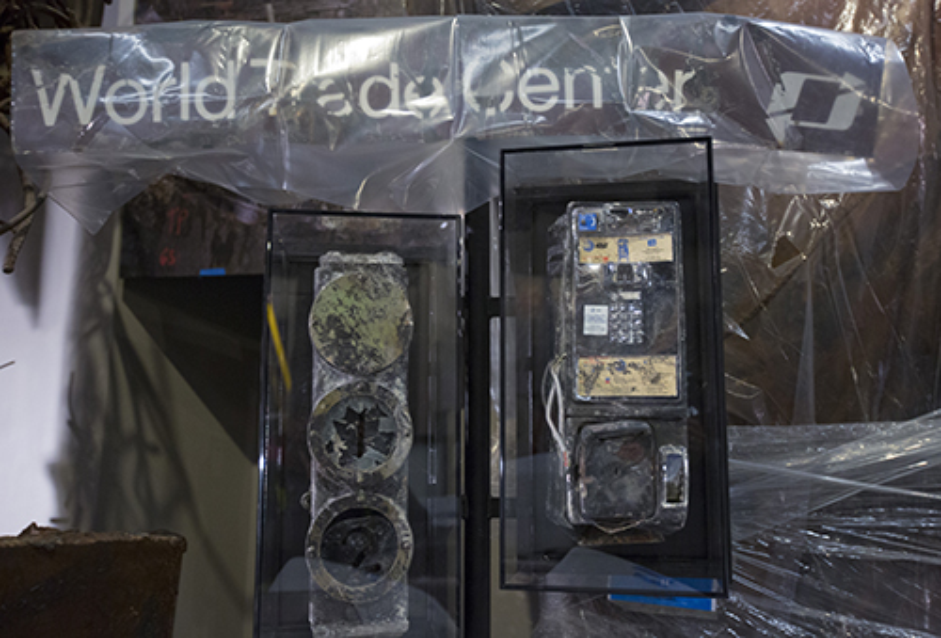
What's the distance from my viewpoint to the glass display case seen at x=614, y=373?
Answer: ~1.53 metres
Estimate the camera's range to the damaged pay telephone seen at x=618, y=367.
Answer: ~1.53 metres
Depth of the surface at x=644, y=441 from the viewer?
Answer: ~1.52 metres
